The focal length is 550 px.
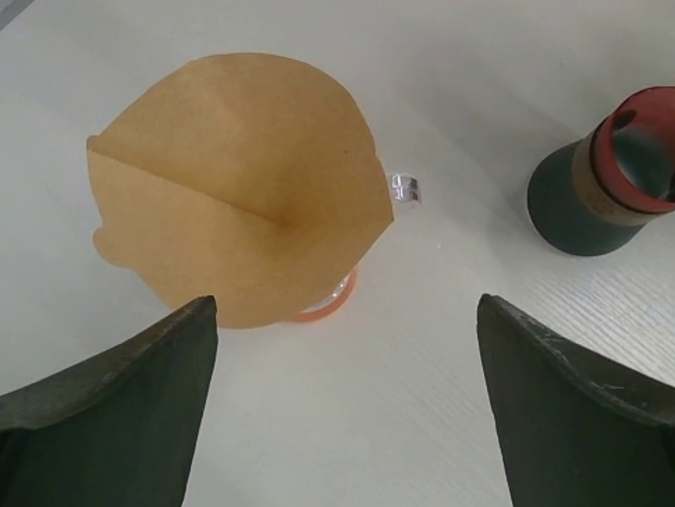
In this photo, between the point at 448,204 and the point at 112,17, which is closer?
the point at 448,204

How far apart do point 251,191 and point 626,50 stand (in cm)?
37.0

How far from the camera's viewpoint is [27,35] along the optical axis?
474 mm

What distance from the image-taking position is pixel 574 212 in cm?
37.4

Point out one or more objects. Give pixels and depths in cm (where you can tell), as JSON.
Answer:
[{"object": "coffee filter", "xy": [237, 190], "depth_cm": 26.3}, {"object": "orange dripper", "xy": [324, 309]}]

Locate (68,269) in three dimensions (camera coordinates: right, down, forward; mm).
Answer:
(-214, 13, 438)

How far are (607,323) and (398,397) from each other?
0.171m

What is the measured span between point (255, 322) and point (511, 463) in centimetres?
10.9

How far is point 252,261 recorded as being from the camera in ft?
0.825

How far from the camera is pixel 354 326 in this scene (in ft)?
1.380

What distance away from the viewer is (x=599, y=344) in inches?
16.14

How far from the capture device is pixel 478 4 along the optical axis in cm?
46.1

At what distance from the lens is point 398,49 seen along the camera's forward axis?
457mm

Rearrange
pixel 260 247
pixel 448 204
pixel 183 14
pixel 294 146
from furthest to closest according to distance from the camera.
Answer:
pixel 183 14, pixel 448 204, pixel 260 247, pixel 294 146

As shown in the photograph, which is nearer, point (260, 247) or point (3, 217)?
point (260, 247)

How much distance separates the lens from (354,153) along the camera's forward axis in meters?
0.217

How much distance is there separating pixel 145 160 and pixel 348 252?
9.2 cm

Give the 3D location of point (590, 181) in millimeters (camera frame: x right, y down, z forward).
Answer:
(158, -45, 332)
